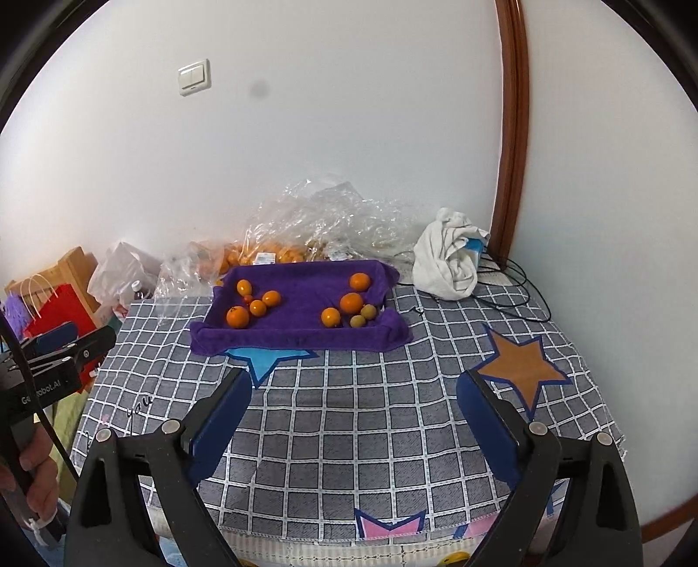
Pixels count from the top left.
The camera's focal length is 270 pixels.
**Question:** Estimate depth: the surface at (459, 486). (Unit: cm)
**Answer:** 23.8

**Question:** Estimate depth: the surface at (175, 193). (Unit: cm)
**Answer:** 58.3

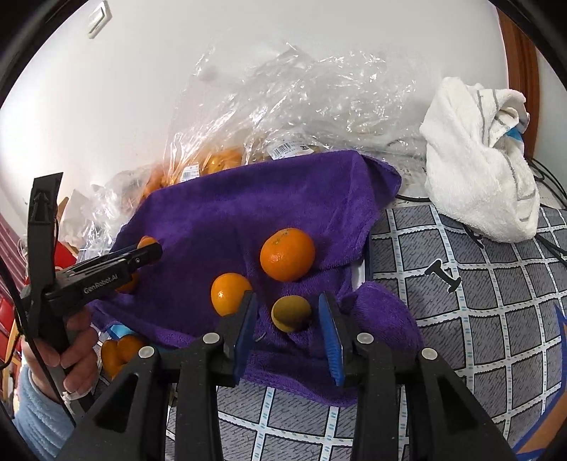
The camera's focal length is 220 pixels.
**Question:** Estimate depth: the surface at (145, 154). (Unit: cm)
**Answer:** 41.9

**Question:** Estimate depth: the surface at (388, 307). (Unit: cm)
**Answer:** 9.9

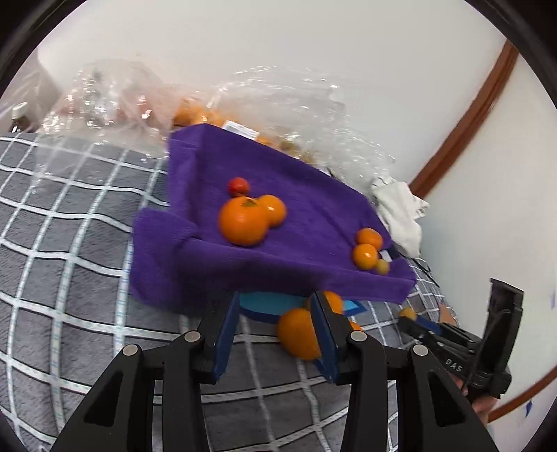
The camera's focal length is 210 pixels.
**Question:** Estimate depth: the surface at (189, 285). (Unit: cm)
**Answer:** 11.7

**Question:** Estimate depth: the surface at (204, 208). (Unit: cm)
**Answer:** 18.6

